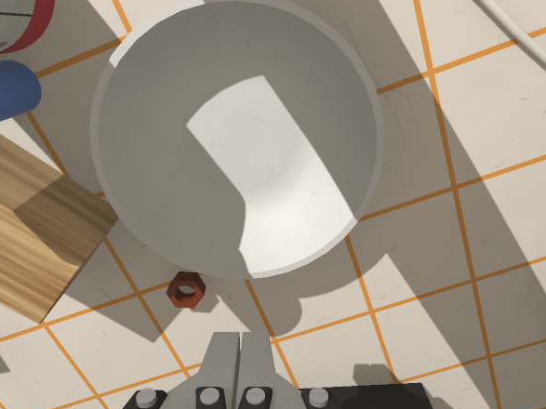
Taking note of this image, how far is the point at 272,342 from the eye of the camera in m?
0.227

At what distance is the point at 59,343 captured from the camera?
22.5 centimetres

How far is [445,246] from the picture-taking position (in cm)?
20.6

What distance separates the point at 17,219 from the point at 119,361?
11.5cm

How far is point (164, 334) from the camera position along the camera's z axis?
22.4cm

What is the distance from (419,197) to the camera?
19.5 cm

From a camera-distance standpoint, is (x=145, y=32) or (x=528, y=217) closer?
(x=145, y=32)

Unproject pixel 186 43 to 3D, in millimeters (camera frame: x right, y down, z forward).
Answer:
(-32, -60, 154)

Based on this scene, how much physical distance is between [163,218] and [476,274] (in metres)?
0.159

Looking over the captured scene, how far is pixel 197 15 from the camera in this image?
14.3 centimetres

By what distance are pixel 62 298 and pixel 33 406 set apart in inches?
3.22

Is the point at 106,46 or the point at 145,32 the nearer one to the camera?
the point at 145,32

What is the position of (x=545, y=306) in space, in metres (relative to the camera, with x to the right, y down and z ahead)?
(0.148, 0.055, 0.221)

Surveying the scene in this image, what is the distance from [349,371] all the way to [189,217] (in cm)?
13.2

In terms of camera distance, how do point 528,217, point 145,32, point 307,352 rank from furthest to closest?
1. point 307,352
2. point 528,217
3. point 145,32

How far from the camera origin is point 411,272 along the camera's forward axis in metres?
0.212

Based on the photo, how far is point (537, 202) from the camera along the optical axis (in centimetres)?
19.7
